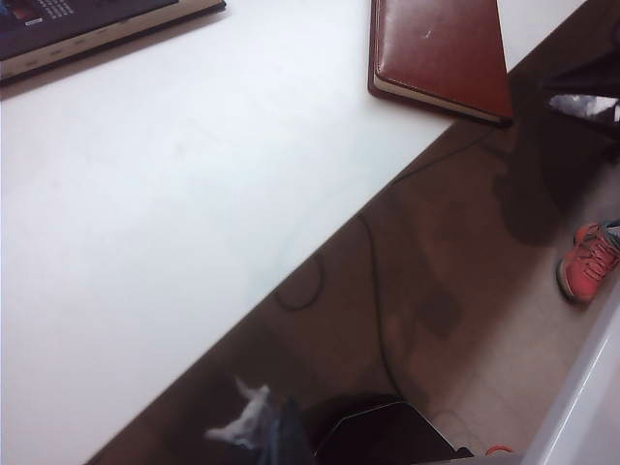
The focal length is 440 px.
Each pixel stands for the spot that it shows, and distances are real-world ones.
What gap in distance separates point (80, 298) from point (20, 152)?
0.113 meters

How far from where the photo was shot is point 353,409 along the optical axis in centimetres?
103.0

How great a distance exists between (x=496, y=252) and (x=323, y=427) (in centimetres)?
72.7

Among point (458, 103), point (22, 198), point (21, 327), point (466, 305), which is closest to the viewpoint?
point (21, 327)

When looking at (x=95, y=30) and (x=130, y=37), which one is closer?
(x=95, y=30)

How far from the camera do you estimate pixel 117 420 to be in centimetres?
25.3

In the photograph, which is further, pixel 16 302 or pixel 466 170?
pixel 466 170

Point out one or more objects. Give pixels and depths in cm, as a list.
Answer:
- red shoe (586, 263): 128.4 cm
- red book (441, 53): 43.2 cm
- black book (88, 23): 32.9 cm

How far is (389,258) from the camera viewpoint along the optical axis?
47.99 inches

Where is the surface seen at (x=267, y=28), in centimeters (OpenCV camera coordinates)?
(-4.7, -19.0, 41.0)

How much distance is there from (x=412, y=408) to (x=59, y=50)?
950 millimetres

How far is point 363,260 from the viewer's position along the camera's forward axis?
1194 mm

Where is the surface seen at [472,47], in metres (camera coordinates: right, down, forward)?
(0.157, -0.189, 0.450)

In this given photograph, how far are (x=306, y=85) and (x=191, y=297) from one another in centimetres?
21.6

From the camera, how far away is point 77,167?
30.6 cm

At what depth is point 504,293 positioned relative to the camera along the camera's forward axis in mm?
1271

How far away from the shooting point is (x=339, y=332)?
3.586ft

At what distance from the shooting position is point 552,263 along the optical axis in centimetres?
136.1
